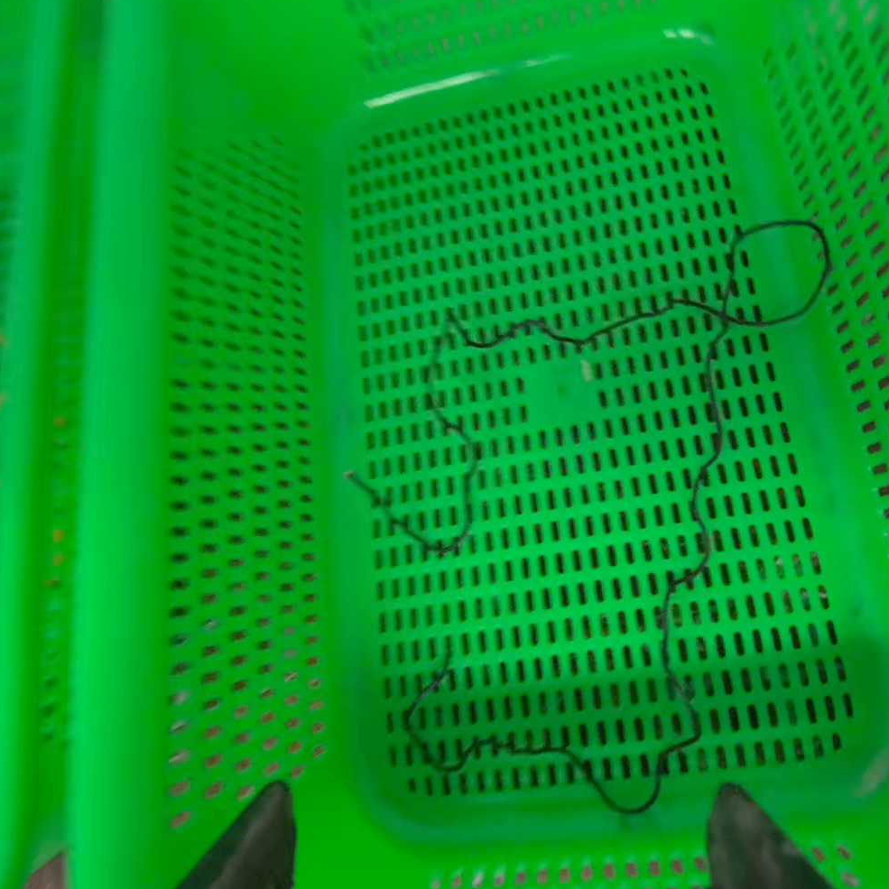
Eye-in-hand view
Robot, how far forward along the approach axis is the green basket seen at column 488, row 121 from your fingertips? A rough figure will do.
0.26 m ahead.
